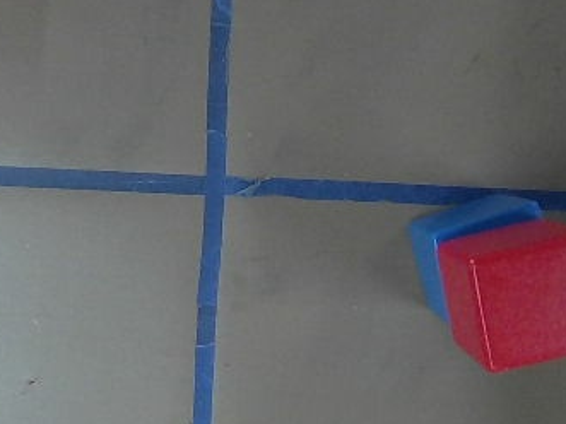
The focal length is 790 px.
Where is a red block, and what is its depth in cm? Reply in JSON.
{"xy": [522, 282], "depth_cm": 31.7}
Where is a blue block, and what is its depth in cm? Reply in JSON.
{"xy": [495, 211], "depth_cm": 36.4}
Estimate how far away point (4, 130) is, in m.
0.400
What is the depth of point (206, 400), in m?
0.432
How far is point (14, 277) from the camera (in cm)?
41.8
